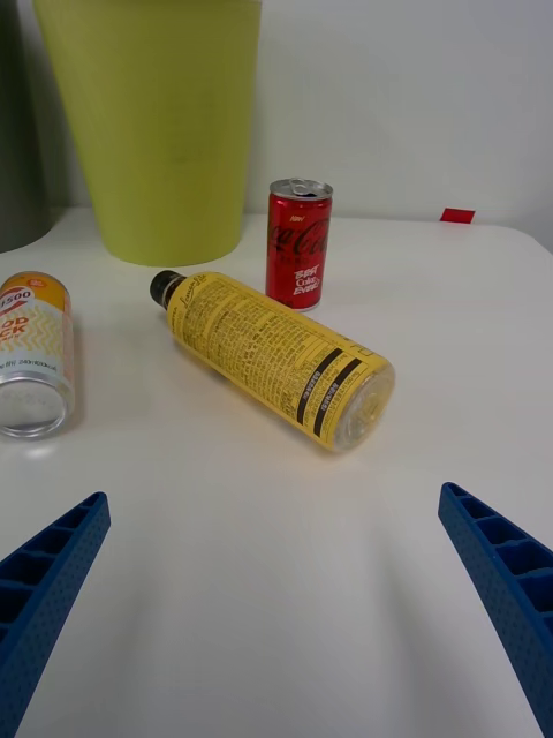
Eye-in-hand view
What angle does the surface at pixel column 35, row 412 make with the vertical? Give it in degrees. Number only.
3
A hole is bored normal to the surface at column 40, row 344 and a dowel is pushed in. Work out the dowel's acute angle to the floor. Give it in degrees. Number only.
60
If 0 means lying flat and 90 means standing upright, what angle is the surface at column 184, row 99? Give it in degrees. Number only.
82
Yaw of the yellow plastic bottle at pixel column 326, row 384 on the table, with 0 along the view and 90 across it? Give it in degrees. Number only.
53
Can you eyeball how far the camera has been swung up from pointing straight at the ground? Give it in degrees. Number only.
52
